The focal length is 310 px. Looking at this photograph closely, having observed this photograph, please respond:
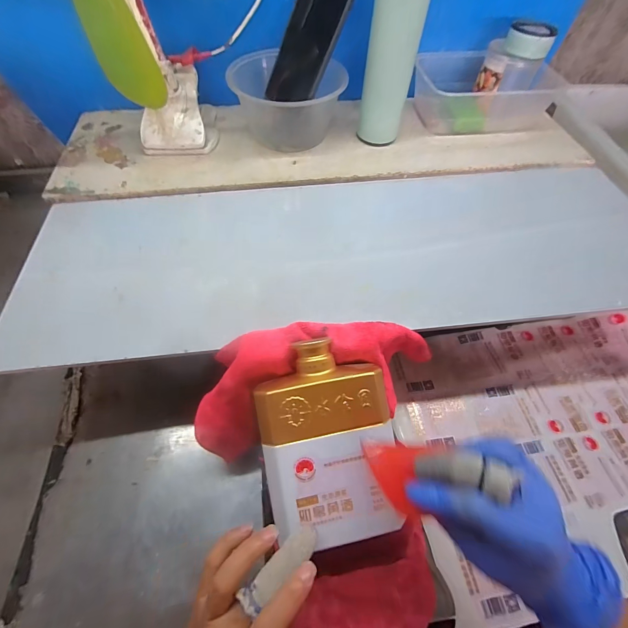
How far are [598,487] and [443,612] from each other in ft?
0.75

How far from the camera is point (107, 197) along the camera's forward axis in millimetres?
412

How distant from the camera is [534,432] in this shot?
39.1 cm

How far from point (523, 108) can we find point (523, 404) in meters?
0.48

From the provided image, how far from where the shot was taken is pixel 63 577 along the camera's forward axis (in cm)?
31.2

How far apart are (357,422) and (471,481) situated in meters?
0.09

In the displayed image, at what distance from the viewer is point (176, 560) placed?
320 millimetres

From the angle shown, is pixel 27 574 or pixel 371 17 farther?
pixel 371 17

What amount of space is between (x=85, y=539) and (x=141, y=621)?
100 mm

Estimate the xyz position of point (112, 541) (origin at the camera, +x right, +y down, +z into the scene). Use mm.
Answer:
(-210, 237, 327)

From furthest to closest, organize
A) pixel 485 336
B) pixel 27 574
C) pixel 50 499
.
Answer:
1. pixel 485 336
2. pixel 50 499
3. pixel 27 574

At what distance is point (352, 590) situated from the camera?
10.55 inches

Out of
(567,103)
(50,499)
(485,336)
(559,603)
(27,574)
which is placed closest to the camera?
(559,603)

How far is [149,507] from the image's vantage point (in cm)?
34.4

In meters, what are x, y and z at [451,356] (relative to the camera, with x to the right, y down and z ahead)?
(0.193, 0.060, 0.440)

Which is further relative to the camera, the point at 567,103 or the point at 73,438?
the point at 567,103

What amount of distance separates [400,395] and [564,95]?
2.196ft

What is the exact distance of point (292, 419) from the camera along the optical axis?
25.3 cm

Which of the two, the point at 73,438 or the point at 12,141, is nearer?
the point at 73,438

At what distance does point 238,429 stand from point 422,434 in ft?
0.72

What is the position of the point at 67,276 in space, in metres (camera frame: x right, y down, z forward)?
(-0.316, -0.048, 0.403)

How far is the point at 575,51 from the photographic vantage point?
0.56 meters

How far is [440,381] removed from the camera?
423 millimetres
